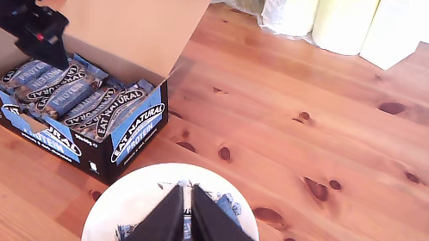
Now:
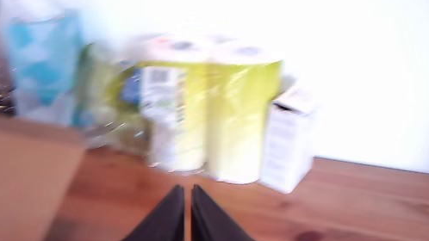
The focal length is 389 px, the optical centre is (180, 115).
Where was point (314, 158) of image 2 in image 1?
[420, 43]
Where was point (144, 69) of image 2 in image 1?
out of view
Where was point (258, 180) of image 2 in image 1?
[359, 53]
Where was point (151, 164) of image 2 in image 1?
[260, 25]
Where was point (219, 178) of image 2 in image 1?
[321, 46]
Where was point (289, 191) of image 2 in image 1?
[387, 68]
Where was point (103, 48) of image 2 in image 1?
out of view
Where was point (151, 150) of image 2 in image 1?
[262, 11]
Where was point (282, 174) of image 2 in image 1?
[384, 51]
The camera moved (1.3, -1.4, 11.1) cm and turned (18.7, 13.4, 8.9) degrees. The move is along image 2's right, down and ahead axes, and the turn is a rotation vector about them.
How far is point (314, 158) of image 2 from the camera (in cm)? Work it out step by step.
Match in image 1: (420, 43)
Lens distortion: small
With the camera's turn undone = (420, 43) rotated by (-18.7, -13.4, -8.9) degrees = (303, 146)
Disparity in y = 146 − 158 = -12 px
Pixels from centre = 146 − 115 = 31 px
Depth = (focal length × move down − pixels from centre × move ahead) ÷ disparity = (389 × (-1.4) − 31 × 11.1) ÷ (-12) = (-544.6 − 344.1) ÷ (-12) = -888.7 ÷ (-12) = 74.1 cm
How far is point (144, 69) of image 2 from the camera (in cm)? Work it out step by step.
Match in image 1: out of view, so can't triangulate
Estimated depth ≈ 61.6 cm
